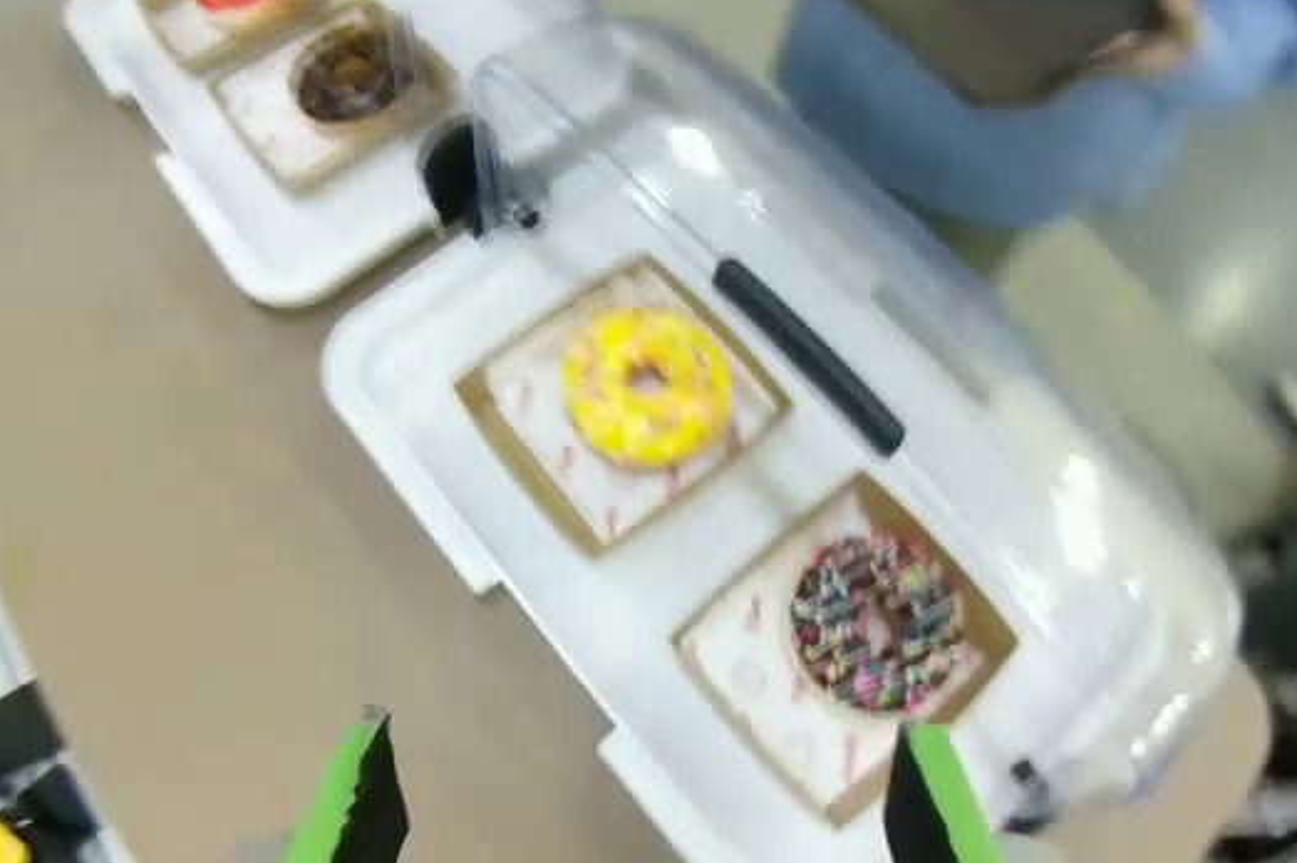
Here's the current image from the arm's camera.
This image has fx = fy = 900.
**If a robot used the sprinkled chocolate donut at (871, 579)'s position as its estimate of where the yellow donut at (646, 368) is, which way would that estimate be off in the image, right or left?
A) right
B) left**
A)

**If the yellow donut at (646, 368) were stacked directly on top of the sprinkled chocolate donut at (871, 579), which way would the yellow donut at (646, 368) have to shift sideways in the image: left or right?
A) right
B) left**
A)

